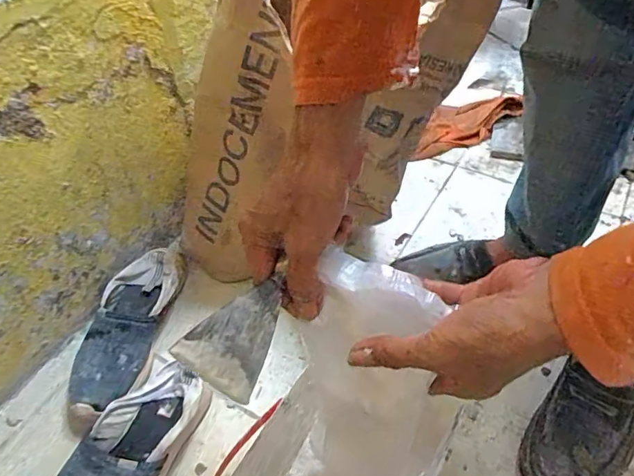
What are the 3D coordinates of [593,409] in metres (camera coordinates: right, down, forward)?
(0.326, 0.202, 0.578)

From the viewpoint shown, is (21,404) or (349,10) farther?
(21,404)

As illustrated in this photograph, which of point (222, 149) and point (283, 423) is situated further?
point (222, 149)

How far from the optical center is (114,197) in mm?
711

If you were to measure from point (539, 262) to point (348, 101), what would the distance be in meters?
0.165

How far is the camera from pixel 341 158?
353mm

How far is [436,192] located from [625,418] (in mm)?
476

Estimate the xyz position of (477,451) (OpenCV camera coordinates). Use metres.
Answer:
(0.196, 0.260, 0.602)

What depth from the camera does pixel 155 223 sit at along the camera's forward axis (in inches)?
31.46

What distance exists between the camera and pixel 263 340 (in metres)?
0.392

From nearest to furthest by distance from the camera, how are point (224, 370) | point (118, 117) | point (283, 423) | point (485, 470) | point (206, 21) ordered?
point (224, 370)
point (283, 423)
point (485, 470)
point (118, 117)
point (206, 21)

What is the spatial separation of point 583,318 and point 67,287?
65.1 centimetres

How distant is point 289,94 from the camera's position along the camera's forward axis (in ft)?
2.011

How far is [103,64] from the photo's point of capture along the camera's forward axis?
0.614 metres

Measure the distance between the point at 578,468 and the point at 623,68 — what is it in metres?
0.432

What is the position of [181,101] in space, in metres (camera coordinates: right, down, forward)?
(-0.206, -0.208, 0.753)

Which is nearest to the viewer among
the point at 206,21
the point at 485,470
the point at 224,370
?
the point at 224,370

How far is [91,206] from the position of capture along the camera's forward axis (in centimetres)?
68.2

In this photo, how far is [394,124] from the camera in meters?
0.527

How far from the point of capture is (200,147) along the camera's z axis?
2.234 feet

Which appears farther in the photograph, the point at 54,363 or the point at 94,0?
the point at 54,363

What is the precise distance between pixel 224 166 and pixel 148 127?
13.0cm

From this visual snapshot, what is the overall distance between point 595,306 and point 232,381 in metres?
0.255
